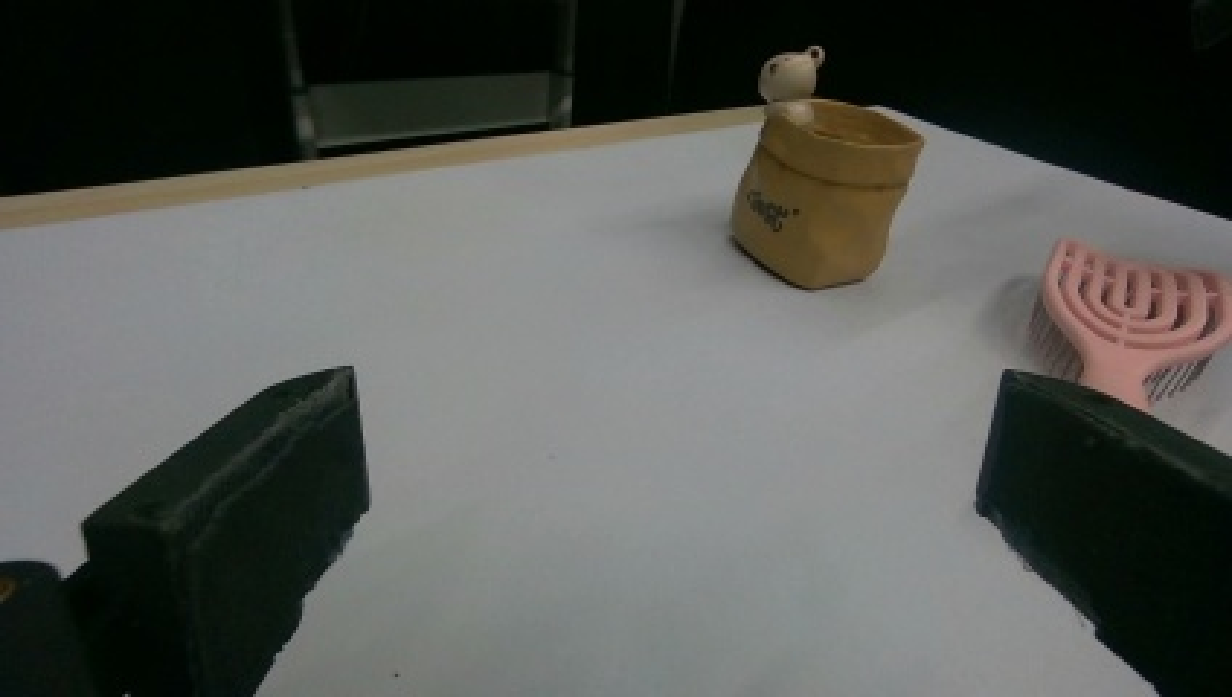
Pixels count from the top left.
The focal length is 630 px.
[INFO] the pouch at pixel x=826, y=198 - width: 75 mm.
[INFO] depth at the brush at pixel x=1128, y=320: 275 mm.
